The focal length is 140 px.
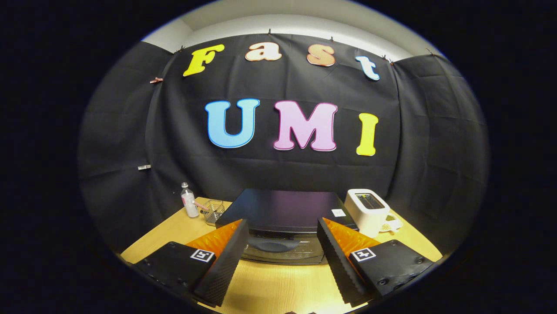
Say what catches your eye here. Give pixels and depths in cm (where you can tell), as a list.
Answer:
- small wire basket (213,211)
- wooden table (278,283)
- white pop-up toaster (367,209): 37.1 cm
- black toaster oven (285,209): 34.5 cm
- clear bottle (189,200)

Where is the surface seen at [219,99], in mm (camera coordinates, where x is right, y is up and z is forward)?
(-363, 419, 691)

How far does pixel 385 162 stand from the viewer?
0.82 m

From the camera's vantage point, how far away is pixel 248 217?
304 mm

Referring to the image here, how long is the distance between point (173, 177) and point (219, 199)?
361 millimetres

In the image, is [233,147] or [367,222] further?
[233,147]

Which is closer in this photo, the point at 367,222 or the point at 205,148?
the point at 367,222

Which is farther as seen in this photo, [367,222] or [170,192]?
[170,192]

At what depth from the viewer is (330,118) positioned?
2.471 ft

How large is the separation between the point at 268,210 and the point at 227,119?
2.045 feet

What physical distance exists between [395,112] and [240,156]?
1.16 m

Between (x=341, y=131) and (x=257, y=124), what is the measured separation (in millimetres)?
484

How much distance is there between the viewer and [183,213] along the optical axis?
545 mm

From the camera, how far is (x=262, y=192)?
1.464ft

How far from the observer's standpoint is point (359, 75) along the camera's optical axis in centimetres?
70.4

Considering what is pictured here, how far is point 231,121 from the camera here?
0.72 metres

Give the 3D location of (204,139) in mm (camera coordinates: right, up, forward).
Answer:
(-456, 157, 730)

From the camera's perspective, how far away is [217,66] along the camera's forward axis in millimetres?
633
